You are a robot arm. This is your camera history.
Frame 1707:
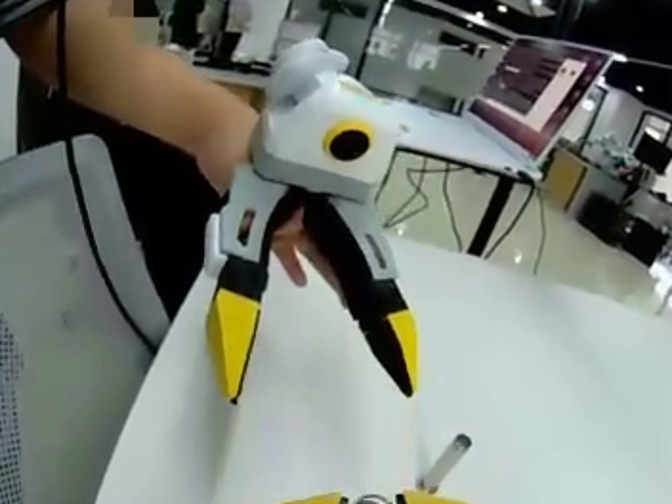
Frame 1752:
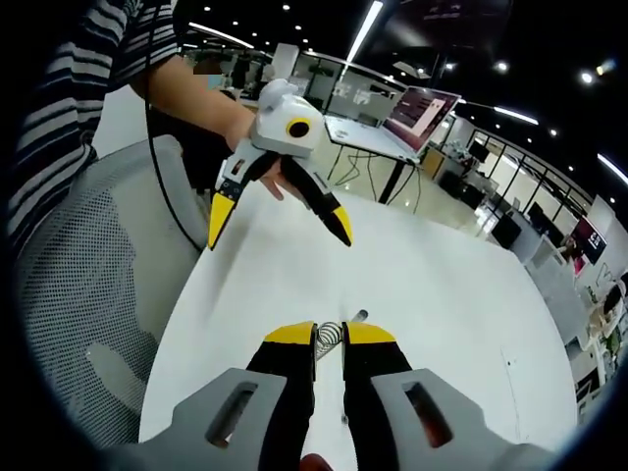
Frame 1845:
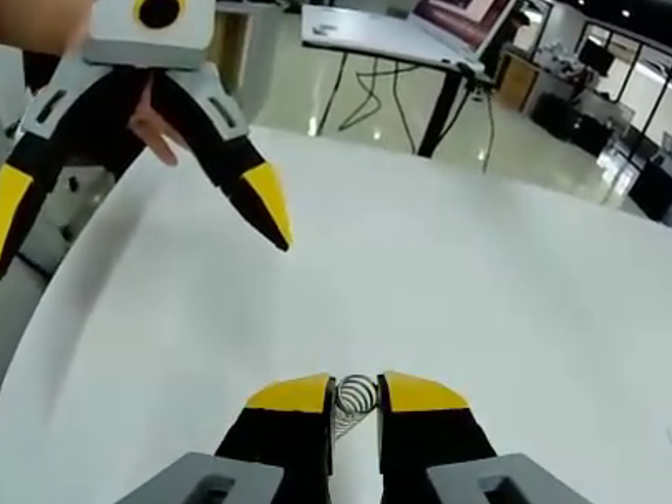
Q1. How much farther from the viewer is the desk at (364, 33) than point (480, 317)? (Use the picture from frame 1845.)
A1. 15.0 cm

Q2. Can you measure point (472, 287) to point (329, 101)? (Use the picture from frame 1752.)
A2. 557.4 cm

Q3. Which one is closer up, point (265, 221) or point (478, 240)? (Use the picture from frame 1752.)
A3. point (265, 221)

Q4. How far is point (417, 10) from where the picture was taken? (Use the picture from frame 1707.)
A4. 488.1 cm

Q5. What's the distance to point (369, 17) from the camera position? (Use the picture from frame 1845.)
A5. 57.5 cm

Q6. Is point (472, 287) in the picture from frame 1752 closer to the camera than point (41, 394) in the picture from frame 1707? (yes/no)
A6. no

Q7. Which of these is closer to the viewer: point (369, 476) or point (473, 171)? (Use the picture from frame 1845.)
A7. point (369, 476)

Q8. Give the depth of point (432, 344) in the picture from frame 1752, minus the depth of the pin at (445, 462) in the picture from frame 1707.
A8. 3.5 cm

